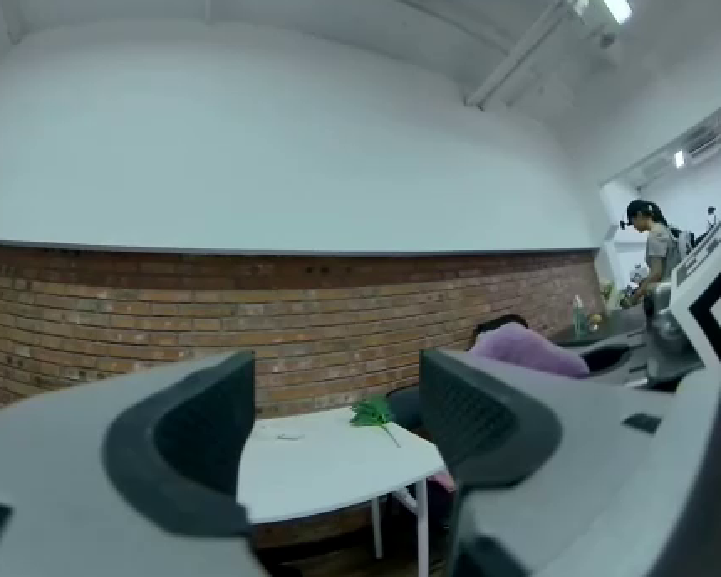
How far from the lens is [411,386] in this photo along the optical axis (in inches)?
47.23

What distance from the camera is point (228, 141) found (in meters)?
0.900

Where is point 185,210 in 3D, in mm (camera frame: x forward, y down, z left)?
(811, -278, 684)

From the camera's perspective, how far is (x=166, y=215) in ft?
2.561

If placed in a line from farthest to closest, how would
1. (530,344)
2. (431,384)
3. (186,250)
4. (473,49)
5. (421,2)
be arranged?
1. (473,49)
2. (421,2)
3. (186,250)
4. (530,344)
5. (431,384)

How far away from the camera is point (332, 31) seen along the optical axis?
1.171 meters

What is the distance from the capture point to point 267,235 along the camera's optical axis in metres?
0.935

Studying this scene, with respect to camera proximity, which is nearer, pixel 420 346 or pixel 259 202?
pixel 259 202

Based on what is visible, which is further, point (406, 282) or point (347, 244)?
point (406, 282)

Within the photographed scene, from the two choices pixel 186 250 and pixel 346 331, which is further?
pixel 346 331

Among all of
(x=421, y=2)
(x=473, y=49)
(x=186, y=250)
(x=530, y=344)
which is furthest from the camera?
(x=473, y=49)

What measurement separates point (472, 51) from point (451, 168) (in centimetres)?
122.4

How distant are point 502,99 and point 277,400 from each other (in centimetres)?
309.1

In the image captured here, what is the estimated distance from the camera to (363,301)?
3.955 feet

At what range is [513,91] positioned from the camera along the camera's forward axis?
1.818 metres

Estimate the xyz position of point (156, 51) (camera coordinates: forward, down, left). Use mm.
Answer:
(747, -1288, 1172)

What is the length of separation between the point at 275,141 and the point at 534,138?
8.588 feet

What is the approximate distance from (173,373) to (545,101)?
136.26 inches

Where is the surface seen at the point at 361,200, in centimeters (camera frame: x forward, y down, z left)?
(112.1, -41.0, -0.7)

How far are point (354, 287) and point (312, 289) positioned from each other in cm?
20.2

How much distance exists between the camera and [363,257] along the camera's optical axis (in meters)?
1.238

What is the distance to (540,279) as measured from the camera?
177.9cm

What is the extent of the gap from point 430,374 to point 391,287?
3.900 feet
